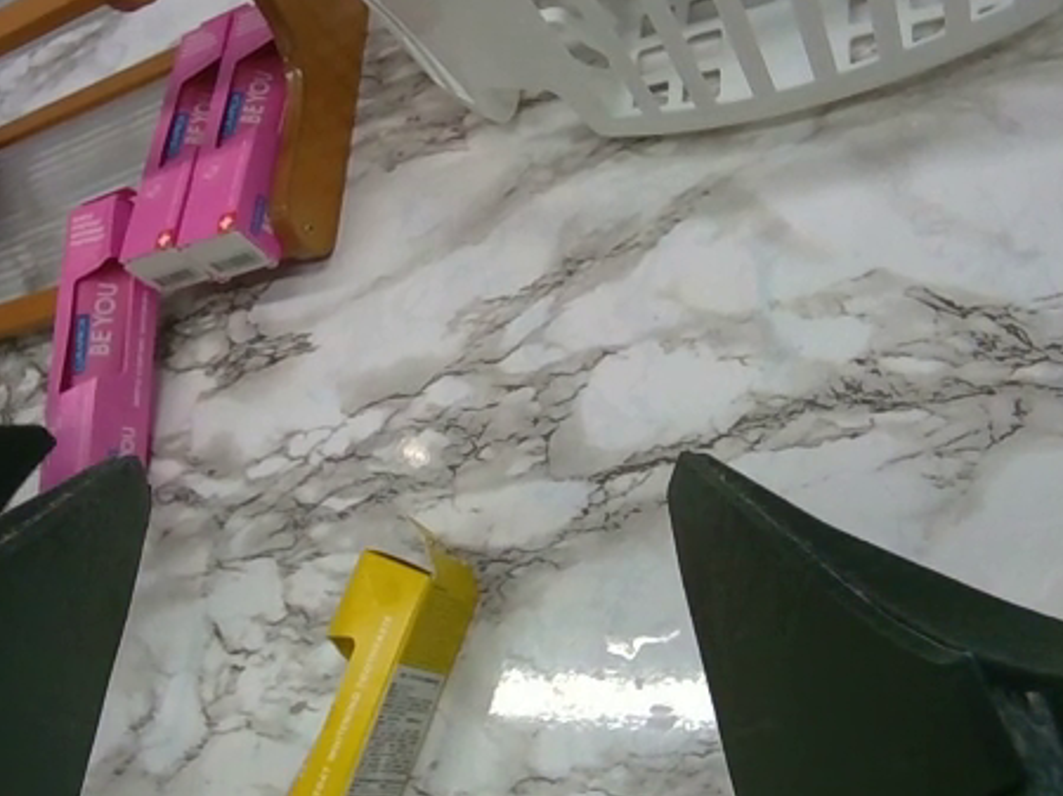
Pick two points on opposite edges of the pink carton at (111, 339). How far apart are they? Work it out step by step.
Physical size ≈ 4.8 cm
Edges: (56, 336), (155, 343)
Size in pixels = √((155 - 56)² + (343 - 336)²) = 99 px
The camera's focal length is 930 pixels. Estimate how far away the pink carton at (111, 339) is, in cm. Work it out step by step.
Distance from the camera = focal length · physical size / size in pixels = 930 · 4.8 / 99 = 45.1 cm
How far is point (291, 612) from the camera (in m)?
0.39
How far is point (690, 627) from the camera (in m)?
0.30
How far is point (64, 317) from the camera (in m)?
0.47
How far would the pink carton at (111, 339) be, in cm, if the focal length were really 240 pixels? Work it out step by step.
Distance from the camera = focal length · physical size / size in pixels = 240 · 4.8 / 99 = 11.6 cm
